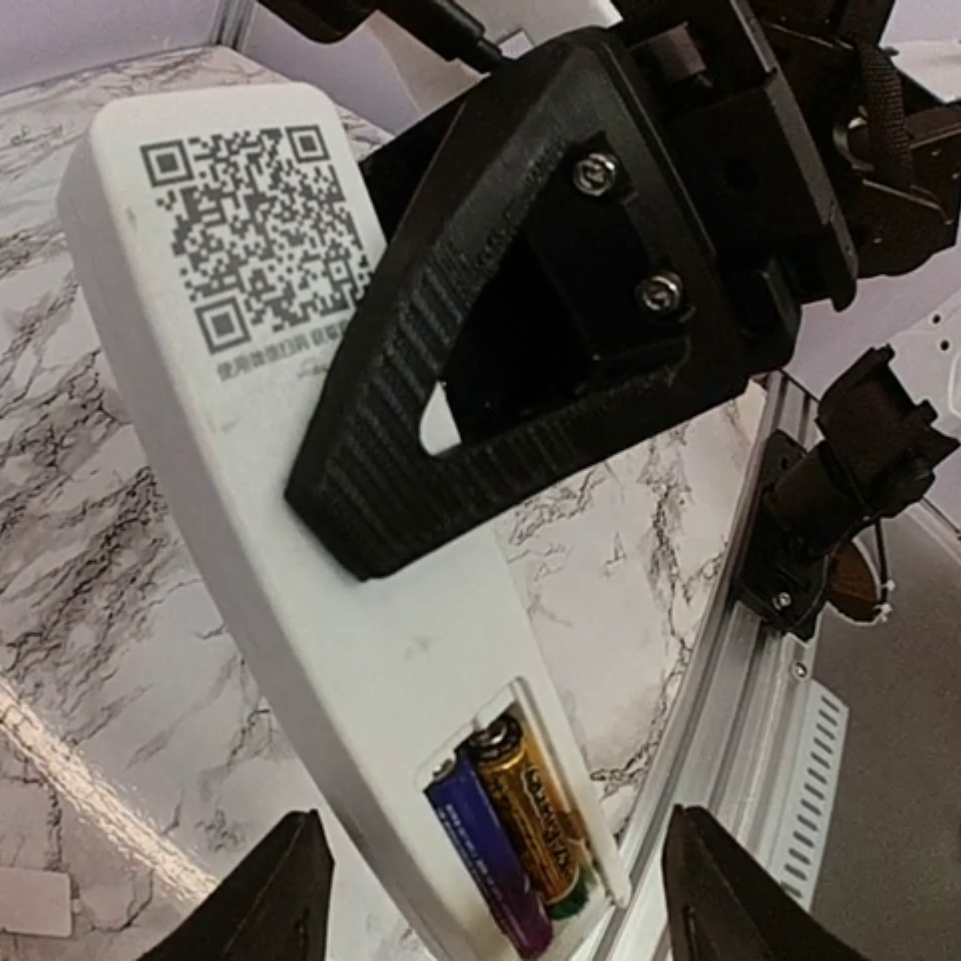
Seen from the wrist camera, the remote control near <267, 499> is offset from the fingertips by 2.5 cm left.
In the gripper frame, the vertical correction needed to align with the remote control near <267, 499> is 5.8 cm up.
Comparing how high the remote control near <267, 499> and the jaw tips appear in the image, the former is higher.
